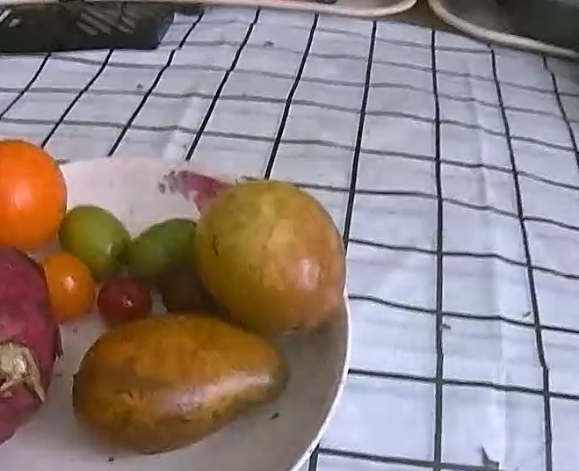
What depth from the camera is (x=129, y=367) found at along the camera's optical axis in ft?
0.692

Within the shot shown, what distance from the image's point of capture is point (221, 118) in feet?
1.335

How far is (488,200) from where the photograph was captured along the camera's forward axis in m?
0.356

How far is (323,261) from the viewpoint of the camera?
0.229 meters

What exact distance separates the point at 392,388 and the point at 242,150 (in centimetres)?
17.8

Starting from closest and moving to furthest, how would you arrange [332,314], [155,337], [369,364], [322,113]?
[155,337]
[332,314]
[369,364]
[322,113]

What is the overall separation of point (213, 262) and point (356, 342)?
0.268 feet

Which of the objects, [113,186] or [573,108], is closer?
[113,186]

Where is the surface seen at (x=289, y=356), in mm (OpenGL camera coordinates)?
(0, -46, -247)

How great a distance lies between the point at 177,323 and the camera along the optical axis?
230 millimetres

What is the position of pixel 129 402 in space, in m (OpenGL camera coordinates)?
(-0.052, -0.053, -0.205)

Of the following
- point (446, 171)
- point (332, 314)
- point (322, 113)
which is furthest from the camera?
point (322, 113)

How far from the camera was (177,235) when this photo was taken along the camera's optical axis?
282mm

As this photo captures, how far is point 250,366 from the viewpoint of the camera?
8.91 inches

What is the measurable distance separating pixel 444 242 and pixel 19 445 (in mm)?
221

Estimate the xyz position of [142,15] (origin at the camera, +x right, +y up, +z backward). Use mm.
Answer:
(-117, 178, -498)

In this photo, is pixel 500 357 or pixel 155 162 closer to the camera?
pixel 500 357

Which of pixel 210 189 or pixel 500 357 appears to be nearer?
pixel 500 357

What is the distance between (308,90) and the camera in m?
0.433

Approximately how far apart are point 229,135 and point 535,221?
0.183m

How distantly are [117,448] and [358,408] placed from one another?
0.095m

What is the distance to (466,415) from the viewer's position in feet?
0.824

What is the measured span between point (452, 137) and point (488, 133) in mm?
27
